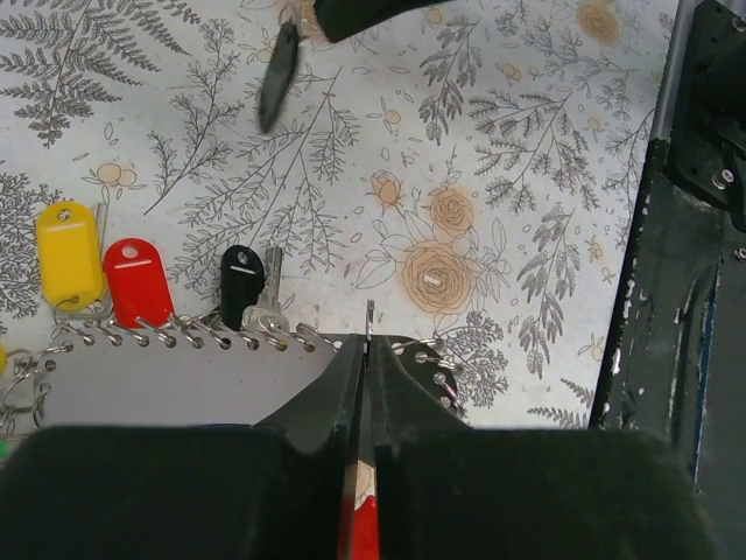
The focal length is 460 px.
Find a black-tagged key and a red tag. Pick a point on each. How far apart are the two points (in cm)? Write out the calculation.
Black-tagged key: at (241, 268), depth ≈ 19.9 cm
Red tag: at (138, 286), depth ≈ 18.9 cm
Gap across the image ≈ 4.2 cm
Depth gap = 19.9 - 18.9 = 1.0 cm
Total distance = √(gap across the image² + depth gap²) = √(4.2² + 1.0²) = 4.3 cm
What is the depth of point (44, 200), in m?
0.19
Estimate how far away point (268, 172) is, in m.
0.23
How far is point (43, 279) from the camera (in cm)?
18.0
